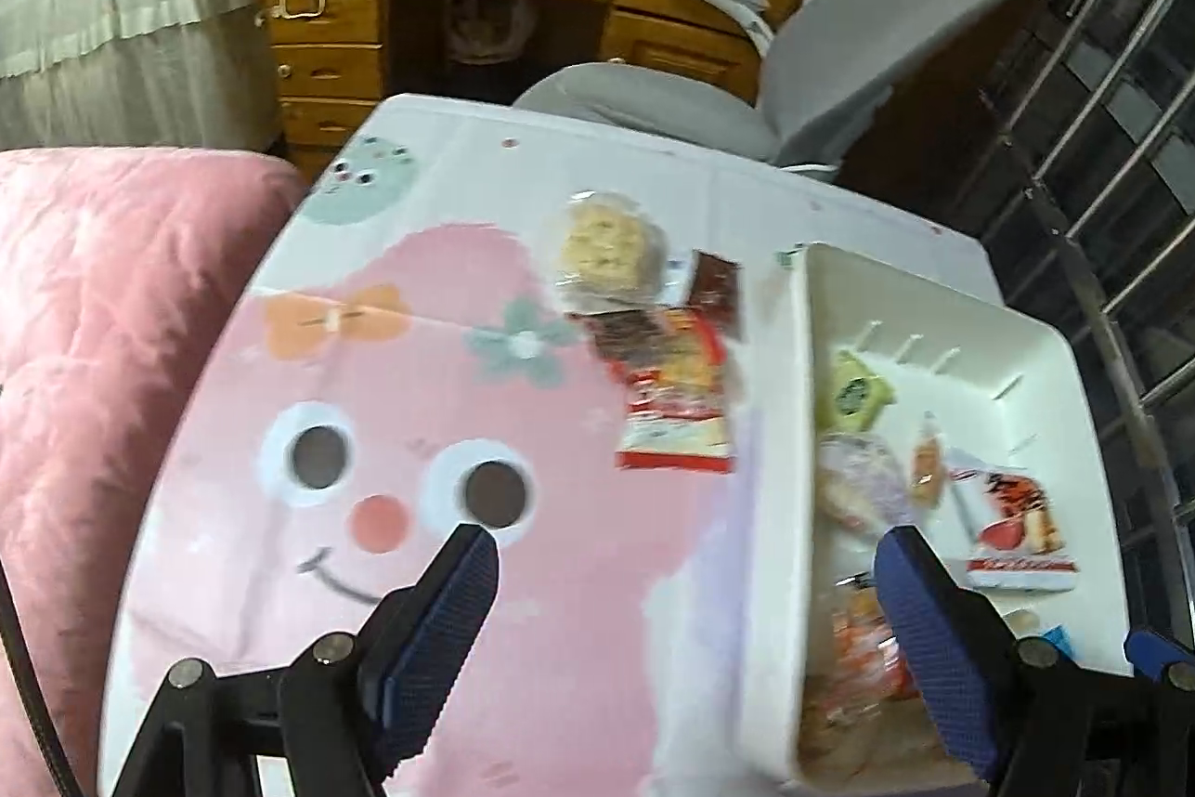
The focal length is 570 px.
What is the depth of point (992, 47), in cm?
67.9
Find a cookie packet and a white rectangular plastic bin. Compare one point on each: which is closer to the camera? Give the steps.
Cookie packet: pixel (608, 267), depth ≈ 38.5 cm
White rectangular plastic bin: pixel (1000, 385), depth ≈ 44.3 cm
Depths: 38.5 < 44.3
Answer: cookie packet
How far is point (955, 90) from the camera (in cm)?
75.9
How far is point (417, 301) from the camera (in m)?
0.366
